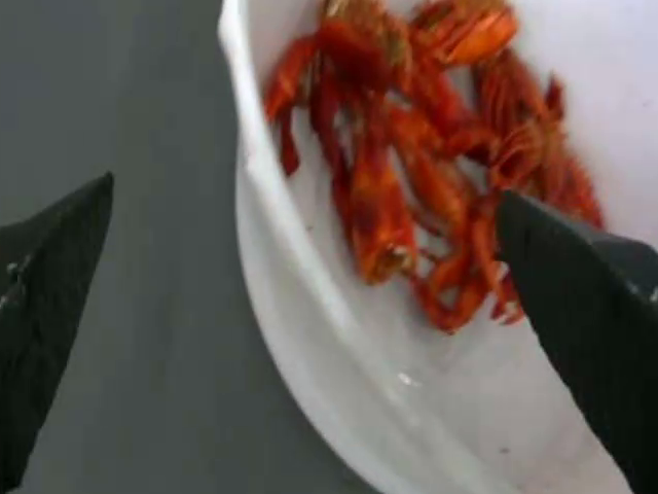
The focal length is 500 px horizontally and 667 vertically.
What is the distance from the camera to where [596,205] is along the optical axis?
0.261 m

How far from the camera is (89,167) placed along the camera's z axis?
0.212m

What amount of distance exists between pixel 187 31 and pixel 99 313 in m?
0.125

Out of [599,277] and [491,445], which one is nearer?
[599,277]

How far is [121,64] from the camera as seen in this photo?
0.235 m

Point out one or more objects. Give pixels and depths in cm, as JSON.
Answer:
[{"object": "red crayfish shells", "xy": [430, 143], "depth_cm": 24.8}]

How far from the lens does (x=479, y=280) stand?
0.228 meters

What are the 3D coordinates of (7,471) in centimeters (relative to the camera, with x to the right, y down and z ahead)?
(-5.4, 2.9, 8.0)

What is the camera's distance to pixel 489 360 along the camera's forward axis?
0.787 feet

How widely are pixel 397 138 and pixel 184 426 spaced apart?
5.35 inches

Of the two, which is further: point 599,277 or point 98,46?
point 98,46

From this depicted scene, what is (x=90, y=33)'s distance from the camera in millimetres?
235

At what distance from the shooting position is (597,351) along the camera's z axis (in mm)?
98

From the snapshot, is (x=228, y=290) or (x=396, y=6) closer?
(x=228, y=290)

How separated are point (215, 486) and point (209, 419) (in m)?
0.019

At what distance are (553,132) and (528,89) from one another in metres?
0.021

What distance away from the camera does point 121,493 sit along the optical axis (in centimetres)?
17.9

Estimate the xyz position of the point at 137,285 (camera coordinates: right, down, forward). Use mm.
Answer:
(-81, 12, 204)
